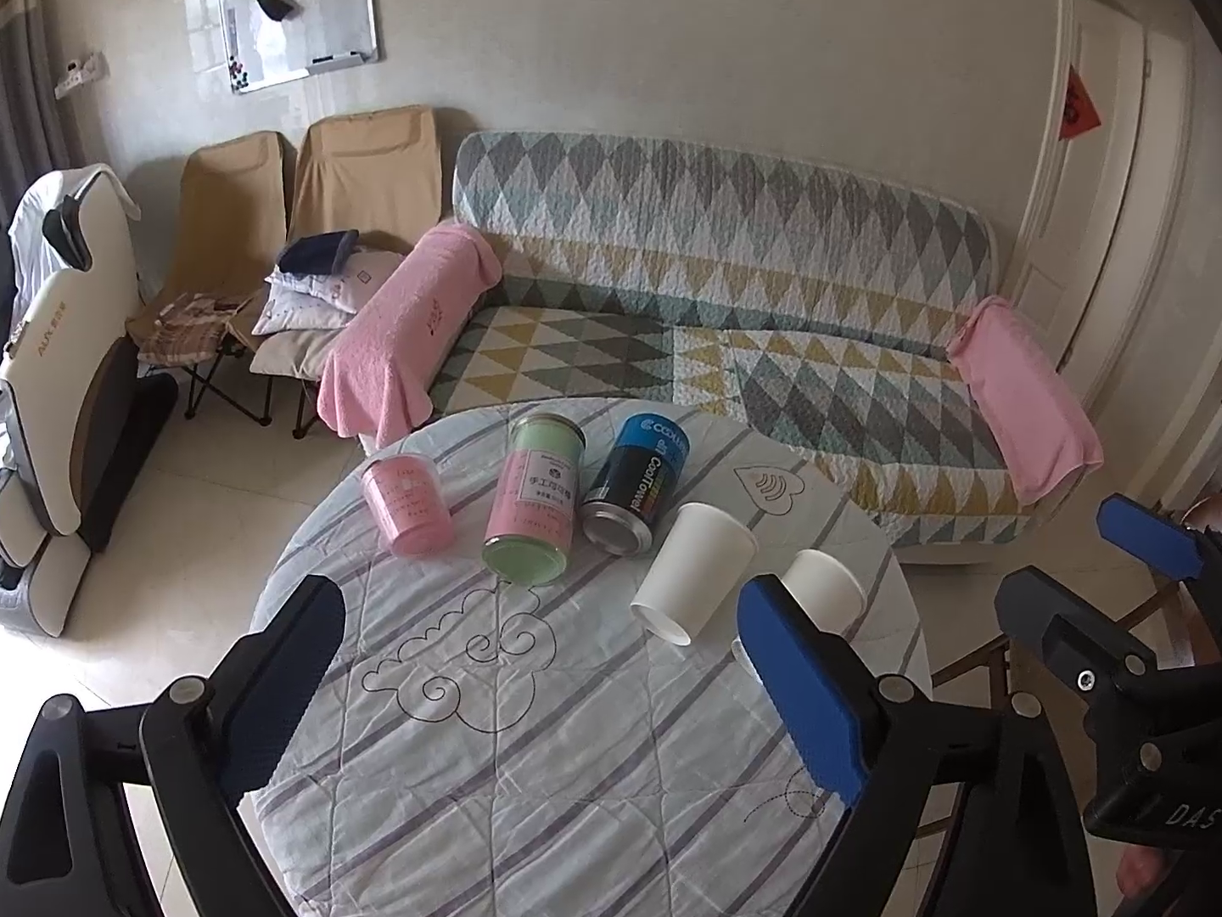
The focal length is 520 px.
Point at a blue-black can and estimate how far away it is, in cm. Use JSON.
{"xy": [635, 493], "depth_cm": 39.9}
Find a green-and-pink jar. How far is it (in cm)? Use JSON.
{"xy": [535, 509], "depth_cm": 38.8}
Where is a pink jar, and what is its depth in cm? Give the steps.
Location: (407, 506)
Edges: (391, 457), (423, 556)
Span in pixels = sqrt((423 - 391)^2 + (556 - 457)^2) = 104 px
Actual span ≈ 8.6 cm
Depth = focal length * actual span / span in pixels = 520 * 8.6 / 104 = 43.0 cm
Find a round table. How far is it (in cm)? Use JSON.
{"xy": [516, 793], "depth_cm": 28.7}
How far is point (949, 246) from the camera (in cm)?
107.4
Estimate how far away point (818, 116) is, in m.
1.11
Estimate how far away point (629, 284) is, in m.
1.33
